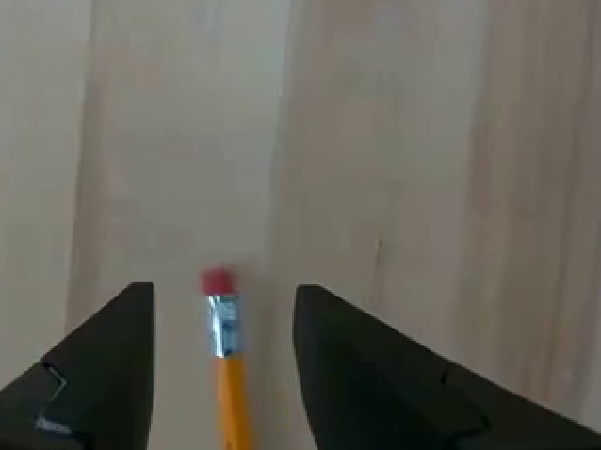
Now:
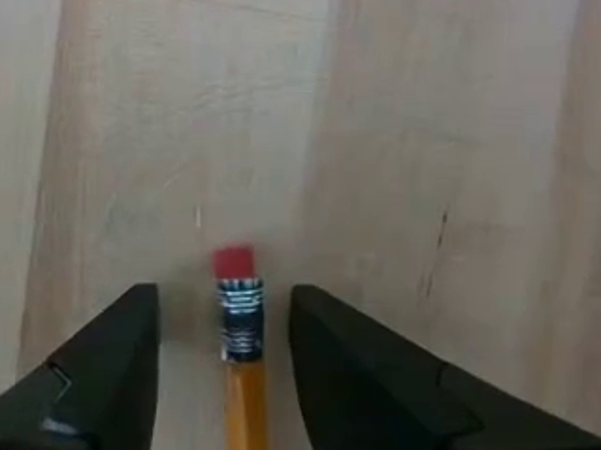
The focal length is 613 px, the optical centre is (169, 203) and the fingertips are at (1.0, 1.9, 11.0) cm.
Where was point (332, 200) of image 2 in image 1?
[290, 230]
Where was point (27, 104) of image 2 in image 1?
[63, 171]
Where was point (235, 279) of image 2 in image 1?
[217, 295]
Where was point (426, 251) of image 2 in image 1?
[367, 266]
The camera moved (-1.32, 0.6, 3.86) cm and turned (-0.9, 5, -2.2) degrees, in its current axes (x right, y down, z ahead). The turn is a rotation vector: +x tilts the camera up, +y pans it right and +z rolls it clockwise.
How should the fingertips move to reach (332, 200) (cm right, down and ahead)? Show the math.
Same point in image 1: (290, 230)
Lens distortion: small
With the camera's turn undone = (290, 230) rotated by (0.9, -5, 2.2) degrees = (234, 224)
Disparity in x = 234 - 332 = -98 px
Pixels from centre = 234 - 169 = 65 px
Depth = (focal length · move right - pixels from centre · move ahead) / disparity = (613 · (-1.32) - 65 · 3.86) / (-98) = (-809.16 - 250.9) / (-98) = -1060.06 / (-98) = 10.8 cm
Right of the camera = (x - centre x) · depth / focal length = (332 - 169) · 10.8 / 613 = 2.9 cm
Down from the camera = (y - centre y) · depth / focal length = (200 - 203) · 10.8 / 613 = -0.1 cm
Offset = (right, down, depth) - fingertips = (2.9, -0.1, 10.8) - (1.0, 1.9, 11.0) = (1.9, -2.0, -0.2) cm
Would the fingertips close on that exact spot? no
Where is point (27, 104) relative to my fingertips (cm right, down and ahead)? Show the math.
Same point in image 1: (63, 171)
Lens distortion: small
With the camera's turn undone = (63, 171) rotated by (0.9, -5, 2.2) degrees = (8, 155)
Disparity in y = 155 - 104 = 51 px
Pixels from centre = 155 - 203 = -48 px
Depth = (focal length · move down - pixels from centre · move ahead) / disparity = (613 · 0.6 - (-48) · 3.86) / 51 = (367.8 - (-185.28)) / 51 = 553.08 / 51 = 10.8 cm
Right of the camera = (x - centre x) · depth / focal length = (27 - 169) · 10.8 / 613 = -2.5 cm
Down from the camera = (y - centre y) · depth / focal length = (104 - 203) · 10.8 / 613 = -1.7 cm
Offset = (right, down, depth) - fingertips = (-2.5, -1.7, 10.8) - (1.0, 1.9, 11.0) = (-3.5, -3.6, -0.2) cm
Would the fingertips close on that exact spot? no
